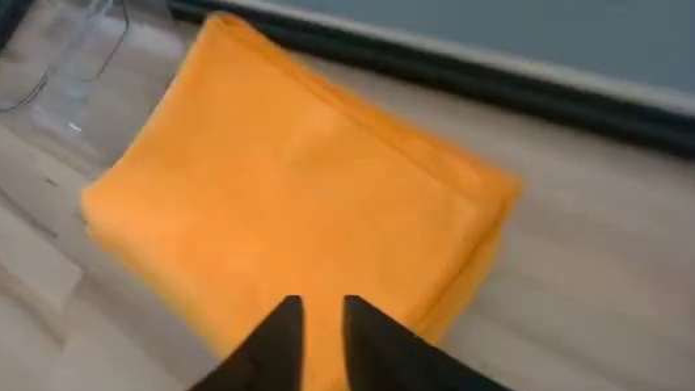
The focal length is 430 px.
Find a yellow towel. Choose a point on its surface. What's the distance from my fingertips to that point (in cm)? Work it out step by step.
Where the fingertips would meet: pixel (332, 310), depth ~ 10.9 cm
Yellow towel: pixel (278, 194), depth ~ 23.4 cm
Ahead = object depth - fingertip depth = 23.4 - 10.9 = 12.5 cm
Right of the fingertips ~ -1.7 cm
Down from the fingertips ~ -4.2 cm
Total distance = sqrt(ahead**2 + right**2 + down**2) = sqrt(12.5**2 + (-1.7)**2 + (-4.2)**2) = 13.3 cm
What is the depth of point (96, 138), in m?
0.418
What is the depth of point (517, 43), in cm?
29.8
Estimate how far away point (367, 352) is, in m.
0.082
